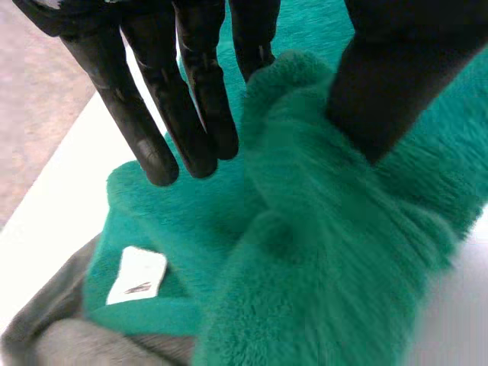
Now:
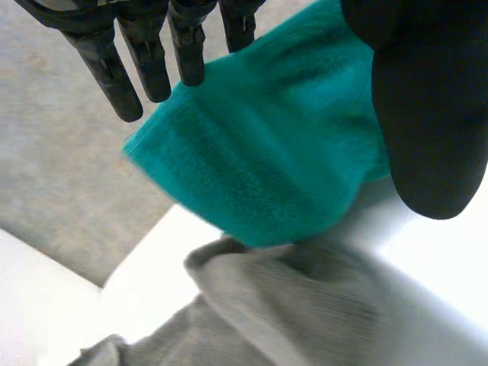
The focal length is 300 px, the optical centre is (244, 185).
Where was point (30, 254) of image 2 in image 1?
out of view
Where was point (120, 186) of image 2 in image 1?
out of view
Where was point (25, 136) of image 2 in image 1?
out of view
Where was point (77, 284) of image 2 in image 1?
out of view
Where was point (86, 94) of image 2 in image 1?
out of view
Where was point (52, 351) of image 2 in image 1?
out of view
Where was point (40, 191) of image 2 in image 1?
out of view
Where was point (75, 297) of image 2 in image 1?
out of view
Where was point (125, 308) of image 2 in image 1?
out of view
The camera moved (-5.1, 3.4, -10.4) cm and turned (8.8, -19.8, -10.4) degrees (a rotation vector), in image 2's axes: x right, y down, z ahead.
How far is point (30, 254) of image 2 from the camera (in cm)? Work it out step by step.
Match in image 1: out of view, so can't triangulate
Estimated depth ≈ 63.0 cm
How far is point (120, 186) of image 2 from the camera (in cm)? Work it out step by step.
Match in image 1: out of view, so can't triangulate
Estimated depth ≈ 70.3 cm
